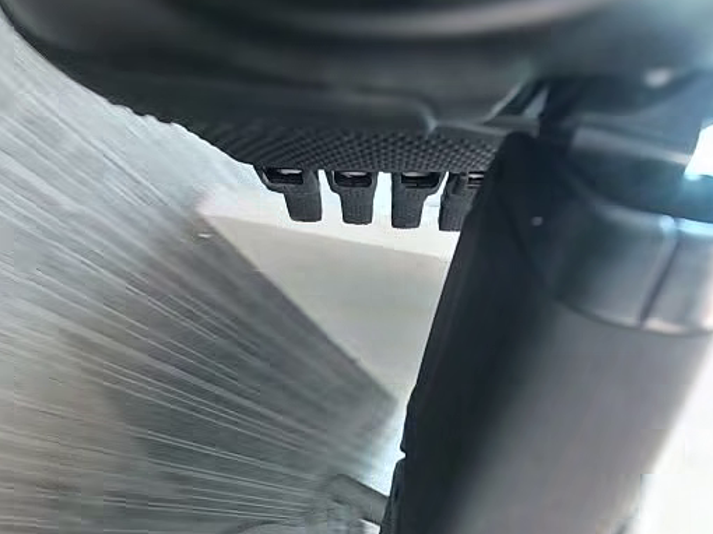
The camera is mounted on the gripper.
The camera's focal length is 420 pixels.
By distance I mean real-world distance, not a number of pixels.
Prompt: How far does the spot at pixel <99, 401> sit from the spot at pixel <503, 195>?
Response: 81.2 centimetres.

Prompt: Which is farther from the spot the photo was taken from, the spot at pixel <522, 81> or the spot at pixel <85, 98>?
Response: The spot at pixel <85, 98>.

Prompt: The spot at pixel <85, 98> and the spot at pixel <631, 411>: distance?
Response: 73.0 centimetres.

